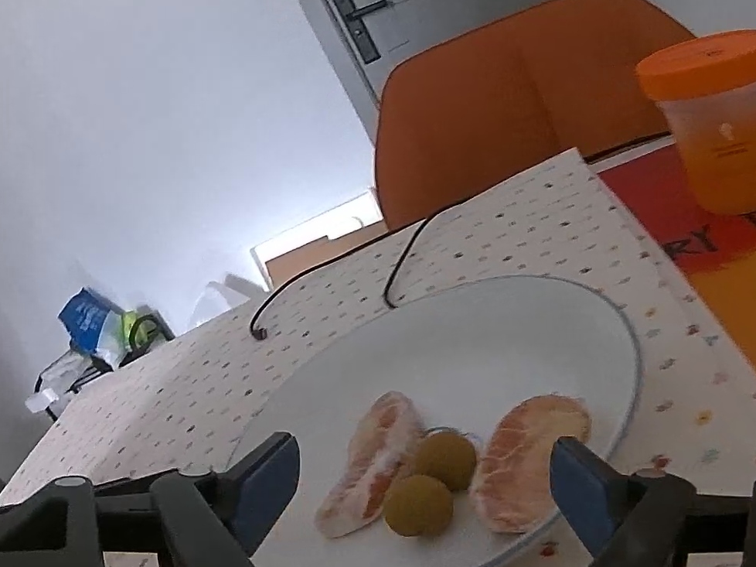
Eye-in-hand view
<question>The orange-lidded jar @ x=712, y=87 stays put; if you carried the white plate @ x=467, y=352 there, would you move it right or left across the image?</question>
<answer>right</answer>
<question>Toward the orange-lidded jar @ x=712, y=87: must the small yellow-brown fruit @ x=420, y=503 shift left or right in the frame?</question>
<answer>right</answer>
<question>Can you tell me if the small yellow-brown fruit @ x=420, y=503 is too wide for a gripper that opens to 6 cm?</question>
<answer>no</answer>
